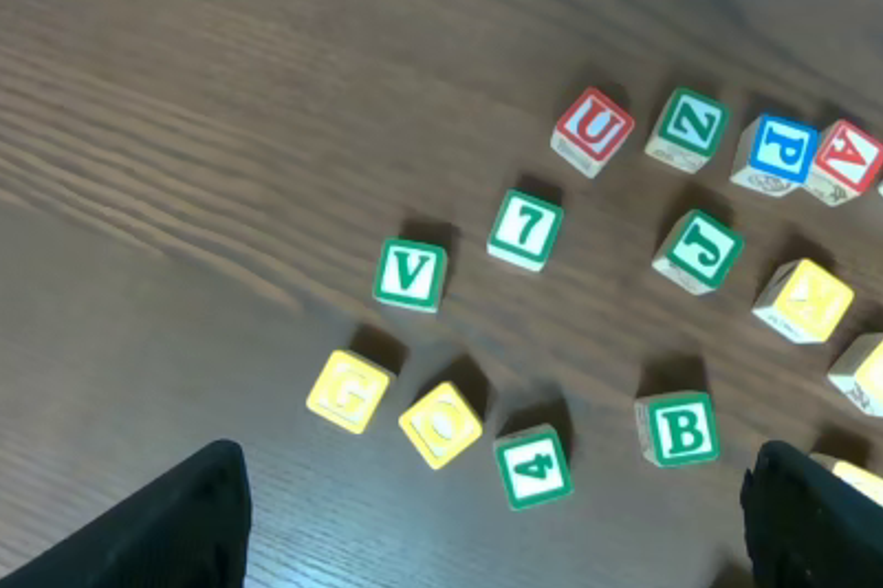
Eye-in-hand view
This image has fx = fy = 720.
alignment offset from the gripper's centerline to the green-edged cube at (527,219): right 0.018 meters, down 0.077 meters
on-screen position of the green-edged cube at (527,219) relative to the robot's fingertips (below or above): above
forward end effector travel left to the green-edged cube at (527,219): 0.247 meters
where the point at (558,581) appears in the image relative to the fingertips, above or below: below
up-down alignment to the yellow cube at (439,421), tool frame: down 0.154 meters
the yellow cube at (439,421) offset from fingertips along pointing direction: 0.190 meters
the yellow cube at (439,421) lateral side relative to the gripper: left
